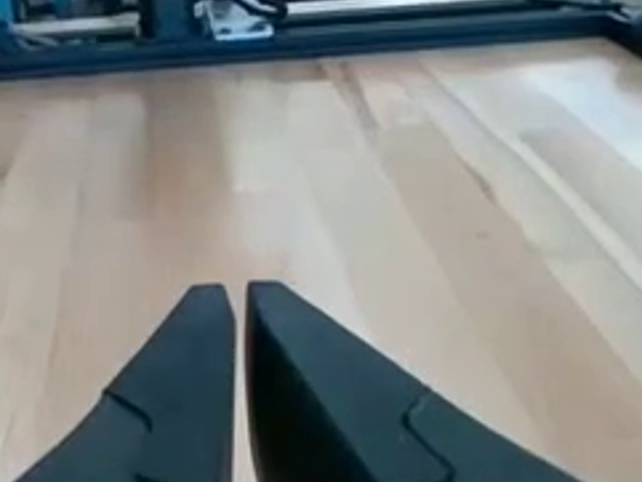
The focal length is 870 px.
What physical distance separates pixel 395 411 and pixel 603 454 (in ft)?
0.932

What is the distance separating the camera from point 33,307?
0.406 meters

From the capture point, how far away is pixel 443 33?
0.785 m

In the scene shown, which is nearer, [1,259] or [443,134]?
[1,259]

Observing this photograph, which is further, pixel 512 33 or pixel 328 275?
pixel 512 33

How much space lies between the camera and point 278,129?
2.007 feet

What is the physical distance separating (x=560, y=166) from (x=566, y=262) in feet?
0.385

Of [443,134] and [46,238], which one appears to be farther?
[443,134]

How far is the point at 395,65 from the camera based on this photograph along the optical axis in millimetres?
739

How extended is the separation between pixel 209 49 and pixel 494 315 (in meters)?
0.420

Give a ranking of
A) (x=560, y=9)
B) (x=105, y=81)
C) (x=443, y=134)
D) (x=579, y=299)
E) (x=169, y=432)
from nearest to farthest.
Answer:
(x=169, y=432), (x=579, y=299), (x=443, y=134), (x=105, y=81), (x=560, y=9)

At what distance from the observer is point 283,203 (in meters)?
0.509

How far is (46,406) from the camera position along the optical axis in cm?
34.4

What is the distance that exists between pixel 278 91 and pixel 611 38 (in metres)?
0.299

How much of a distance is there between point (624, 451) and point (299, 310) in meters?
0.272

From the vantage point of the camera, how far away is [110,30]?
0.781 meters

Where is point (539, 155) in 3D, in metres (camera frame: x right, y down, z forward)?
(0.130, -0.054, 0.570)

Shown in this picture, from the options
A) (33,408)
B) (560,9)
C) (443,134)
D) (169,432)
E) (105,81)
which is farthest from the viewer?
(560,9)

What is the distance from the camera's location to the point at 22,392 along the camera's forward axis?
0.351 meters

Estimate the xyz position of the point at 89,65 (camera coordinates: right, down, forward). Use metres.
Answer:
(-0.201, -0.153, 0.728)

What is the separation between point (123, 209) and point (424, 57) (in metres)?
0.349

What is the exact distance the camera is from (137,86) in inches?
27.49

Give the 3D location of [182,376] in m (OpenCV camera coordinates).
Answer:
(-0.013, 0.012, 0.079)
